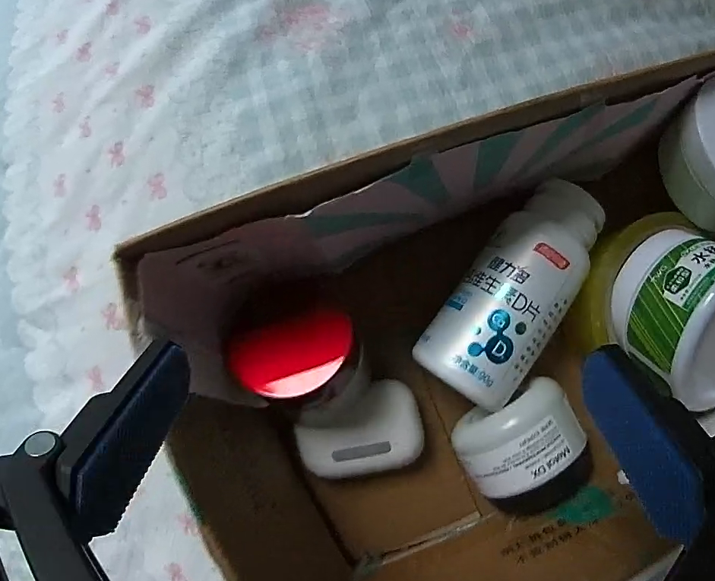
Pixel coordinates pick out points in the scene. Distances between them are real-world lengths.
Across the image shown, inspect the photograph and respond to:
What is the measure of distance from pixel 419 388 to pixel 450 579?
95 mm

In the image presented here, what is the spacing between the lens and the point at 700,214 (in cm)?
17.1

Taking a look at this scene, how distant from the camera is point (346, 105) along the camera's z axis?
24.3 centimetres

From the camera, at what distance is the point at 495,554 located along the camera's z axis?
17.2cm

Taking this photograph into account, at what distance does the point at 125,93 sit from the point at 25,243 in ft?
0.39

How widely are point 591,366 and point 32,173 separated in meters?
0.32

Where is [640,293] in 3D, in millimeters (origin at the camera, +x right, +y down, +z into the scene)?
(117, 5, 170)

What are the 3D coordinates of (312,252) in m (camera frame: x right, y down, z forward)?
(-0.018, -0.016, 0.191)

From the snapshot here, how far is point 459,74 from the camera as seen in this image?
242 mm

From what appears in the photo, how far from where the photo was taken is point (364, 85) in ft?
0.80

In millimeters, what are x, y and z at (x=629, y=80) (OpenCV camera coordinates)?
(100, -73, 138)

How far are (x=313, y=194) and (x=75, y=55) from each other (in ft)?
0.82

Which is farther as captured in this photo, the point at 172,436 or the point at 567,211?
the point at 567,211

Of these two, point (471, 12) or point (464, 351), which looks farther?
point (471, 12)

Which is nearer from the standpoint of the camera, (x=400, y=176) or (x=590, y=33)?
(x=400, y=176)

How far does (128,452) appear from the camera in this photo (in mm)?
87

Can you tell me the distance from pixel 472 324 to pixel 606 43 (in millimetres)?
209

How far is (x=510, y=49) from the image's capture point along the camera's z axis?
242 mm

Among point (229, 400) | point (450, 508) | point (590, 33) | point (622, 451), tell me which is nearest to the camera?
point (622, 451)

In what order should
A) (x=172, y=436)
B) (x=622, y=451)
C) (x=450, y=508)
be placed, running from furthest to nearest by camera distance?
(x=450, y=508) > (x=172, y=436) > (x=622, y=451)

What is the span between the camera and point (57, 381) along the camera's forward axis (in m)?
0.24

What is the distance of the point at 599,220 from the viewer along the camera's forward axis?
7.62 inches

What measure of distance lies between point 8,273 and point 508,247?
0.977 feet
